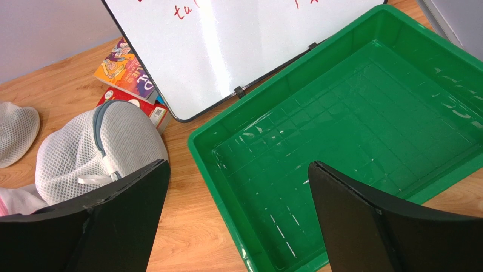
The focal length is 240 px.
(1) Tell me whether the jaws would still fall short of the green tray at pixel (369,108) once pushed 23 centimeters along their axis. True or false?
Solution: False
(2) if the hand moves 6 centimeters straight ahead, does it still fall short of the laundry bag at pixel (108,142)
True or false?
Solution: True
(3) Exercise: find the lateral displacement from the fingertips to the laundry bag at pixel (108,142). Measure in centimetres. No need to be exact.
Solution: 17 centimeters to the left
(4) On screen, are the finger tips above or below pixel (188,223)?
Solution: Above
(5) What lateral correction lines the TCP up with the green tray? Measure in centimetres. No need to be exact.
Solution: 20 centimeters to the right
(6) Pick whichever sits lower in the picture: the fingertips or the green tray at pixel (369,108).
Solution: The fingertips
